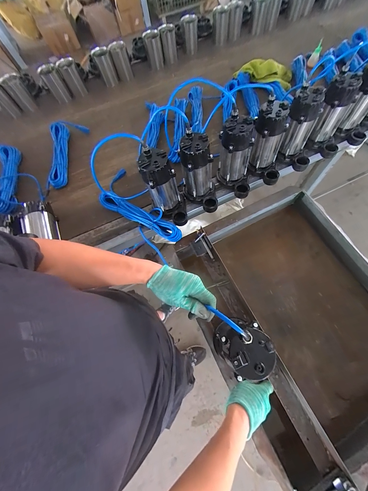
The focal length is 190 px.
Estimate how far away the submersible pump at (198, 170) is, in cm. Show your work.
Edge pixels: (195, 133), (205, 211)
Actual size ≈ 26.8 cm
Apparent size = sqrt((205 - 195)^2 + (211 - 133)^2) = 79 px
Depth = focal length * actual size / apparent size = 190 * 26.8 / 79 = 64.5 cm
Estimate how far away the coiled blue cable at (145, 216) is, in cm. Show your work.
Edge pixels: (99, 194), (181, 236)
Actual size ≈ 34.0 cm
Apparent size = sqrt((181 - 99)^2 + (236 - 194)^2) = 92 px
Depth = focal length * actual size / apparent size = 190 * 34.0 / 92 = 70.2 cm
